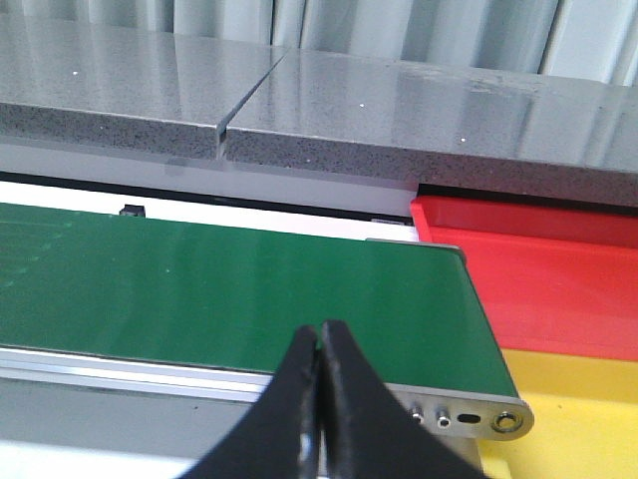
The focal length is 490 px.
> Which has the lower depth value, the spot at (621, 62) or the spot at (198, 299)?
spot at (198, 299)
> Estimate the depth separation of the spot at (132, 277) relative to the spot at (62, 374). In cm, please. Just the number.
5.8
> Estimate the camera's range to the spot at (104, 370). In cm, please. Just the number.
24.6
